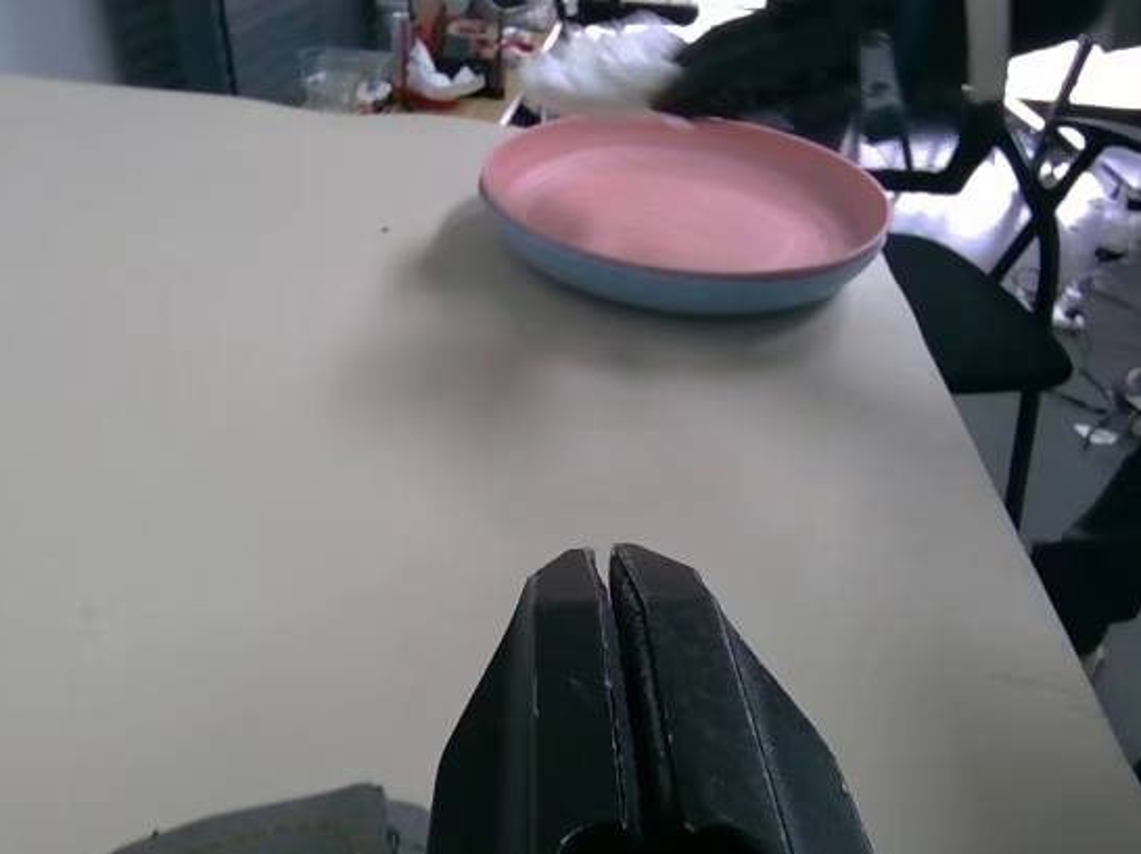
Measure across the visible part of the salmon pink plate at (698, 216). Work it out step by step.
True size: about 17.7 cm
Edges: (486, 198), (886, 232)
Size in the image = sqrt((886 - 486)^2 + (232 - 198)^2) = 401 px
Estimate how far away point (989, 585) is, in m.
0.24
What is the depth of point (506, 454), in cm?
26.5
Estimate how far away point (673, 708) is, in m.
0.07
